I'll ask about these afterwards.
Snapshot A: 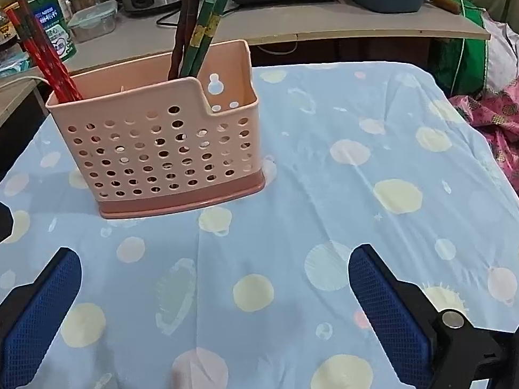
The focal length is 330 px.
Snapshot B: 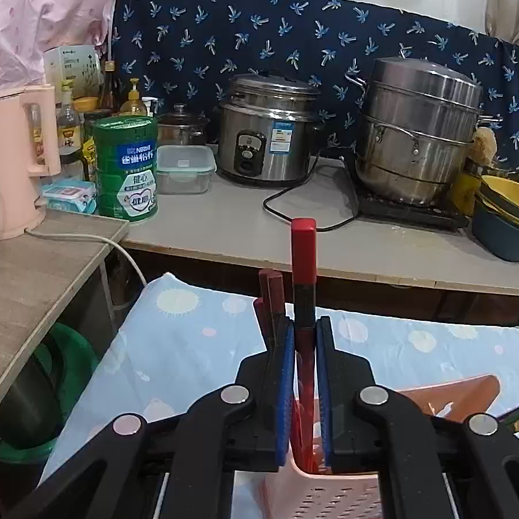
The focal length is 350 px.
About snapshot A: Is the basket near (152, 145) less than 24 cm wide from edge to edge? Yes.
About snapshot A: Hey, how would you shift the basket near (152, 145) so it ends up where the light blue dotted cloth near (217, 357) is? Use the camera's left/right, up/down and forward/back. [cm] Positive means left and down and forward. -5.8, +16.5, -7.0
